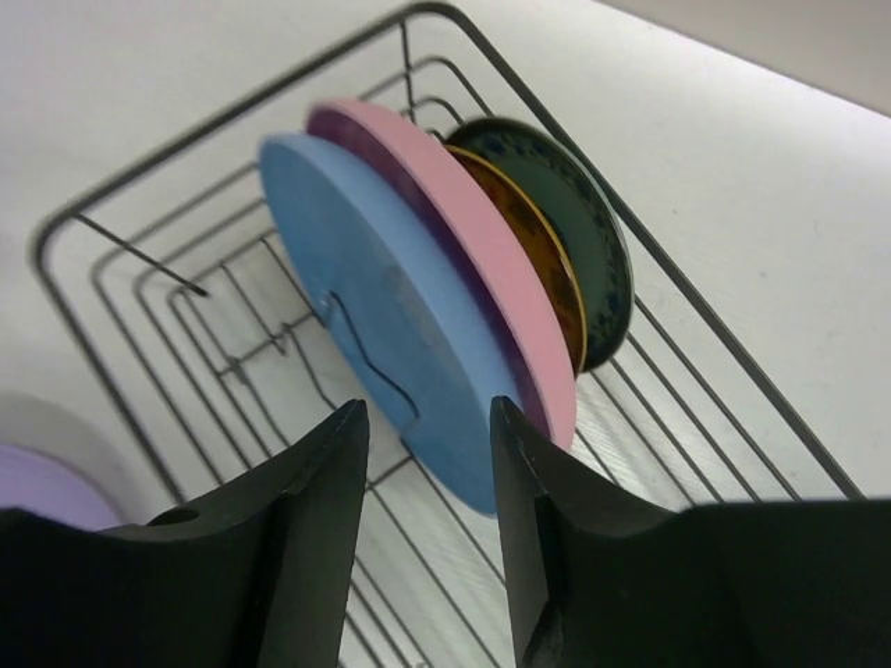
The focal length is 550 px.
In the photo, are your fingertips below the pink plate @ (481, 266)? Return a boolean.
True.
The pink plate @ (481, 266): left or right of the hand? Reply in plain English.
Looks like right.
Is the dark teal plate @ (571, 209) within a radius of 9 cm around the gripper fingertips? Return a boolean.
False
